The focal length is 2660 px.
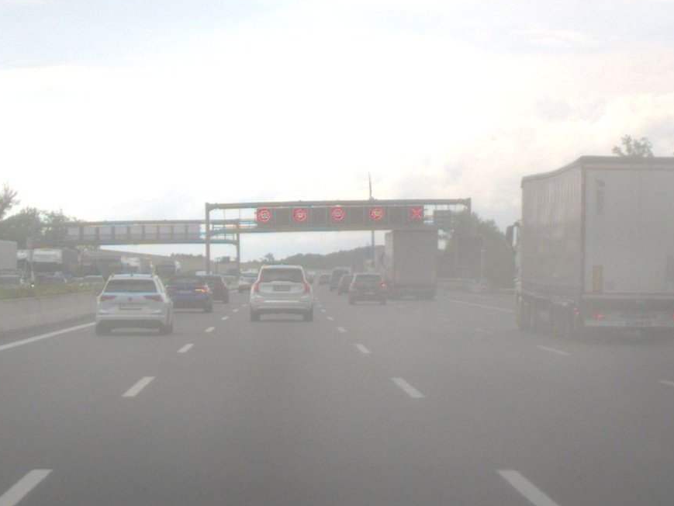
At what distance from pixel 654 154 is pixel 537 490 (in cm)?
3806

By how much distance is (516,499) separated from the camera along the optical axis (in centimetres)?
1761

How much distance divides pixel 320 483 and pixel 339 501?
1.47m

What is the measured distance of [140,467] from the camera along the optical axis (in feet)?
65.8

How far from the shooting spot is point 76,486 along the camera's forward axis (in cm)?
1872

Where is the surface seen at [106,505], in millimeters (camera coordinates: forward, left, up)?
(17000, 1479, -1607)

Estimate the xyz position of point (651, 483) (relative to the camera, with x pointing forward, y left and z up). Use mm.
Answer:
(18957, -2246, -1633)

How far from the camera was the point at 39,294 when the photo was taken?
2707 inches

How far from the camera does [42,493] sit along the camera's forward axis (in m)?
17.8

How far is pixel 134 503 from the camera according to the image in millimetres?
17119

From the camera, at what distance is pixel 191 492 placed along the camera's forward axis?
17.9 m

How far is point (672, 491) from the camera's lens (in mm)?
18222

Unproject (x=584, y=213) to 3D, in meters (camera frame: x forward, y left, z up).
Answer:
(55.87, -5.19, 0.81)

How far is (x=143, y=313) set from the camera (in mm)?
60975

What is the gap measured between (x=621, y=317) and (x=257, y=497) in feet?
127
